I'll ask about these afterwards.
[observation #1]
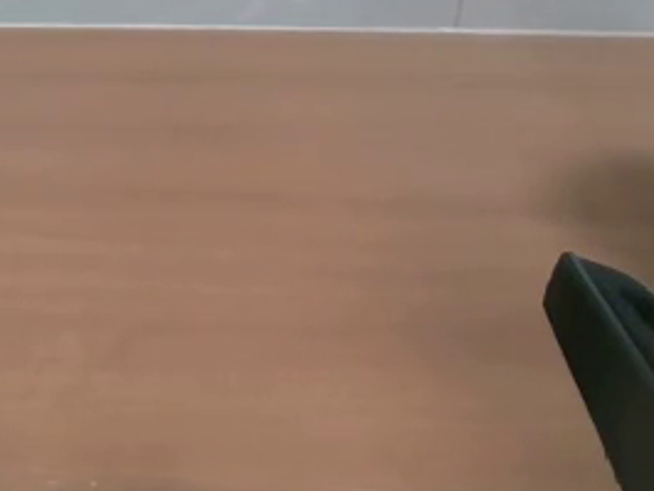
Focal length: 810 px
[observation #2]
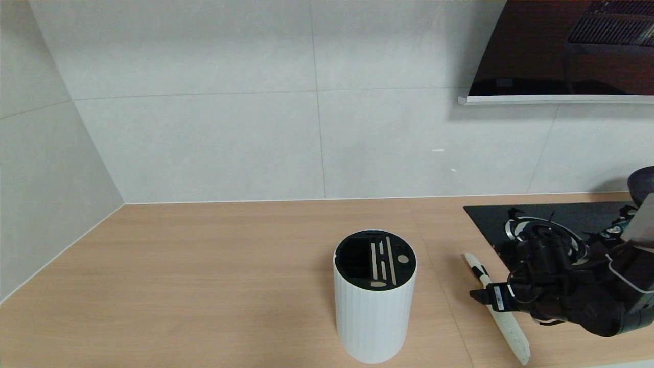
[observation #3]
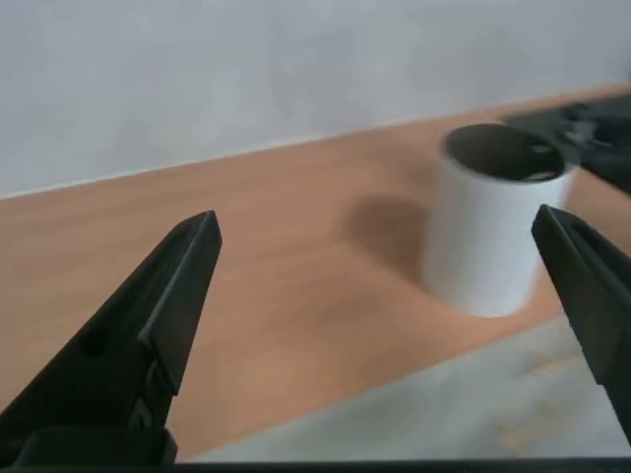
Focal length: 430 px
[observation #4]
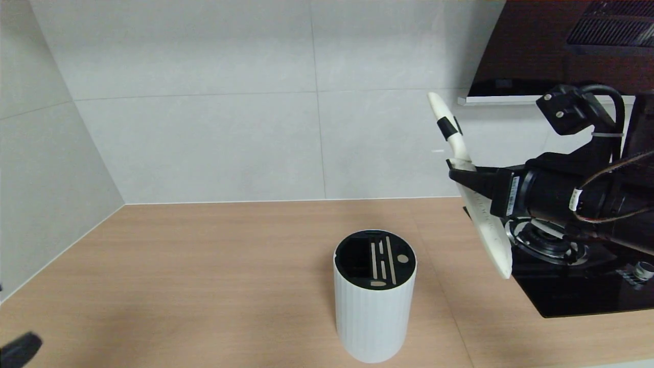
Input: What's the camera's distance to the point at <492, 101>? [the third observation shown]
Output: ~1.087 m
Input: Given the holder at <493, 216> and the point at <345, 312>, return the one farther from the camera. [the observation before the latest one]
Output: The point at <345, 312>
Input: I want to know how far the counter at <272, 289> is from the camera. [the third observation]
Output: ~0.588 m
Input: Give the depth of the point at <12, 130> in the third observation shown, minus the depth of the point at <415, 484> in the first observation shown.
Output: 0.364 m
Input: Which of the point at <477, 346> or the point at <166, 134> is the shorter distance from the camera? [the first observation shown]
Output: The point at <477, 346>
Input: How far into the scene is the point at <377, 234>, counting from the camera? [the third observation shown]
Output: ~0.666 m
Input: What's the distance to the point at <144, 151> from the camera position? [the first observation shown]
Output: ~0.614 m
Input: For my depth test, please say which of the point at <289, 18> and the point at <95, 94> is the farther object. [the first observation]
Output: The point at <289, 18>
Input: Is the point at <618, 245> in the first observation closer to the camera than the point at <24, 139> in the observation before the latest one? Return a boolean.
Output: True
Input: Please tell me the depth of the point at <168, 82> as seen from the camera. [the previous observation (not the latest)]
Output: ~0.779 m
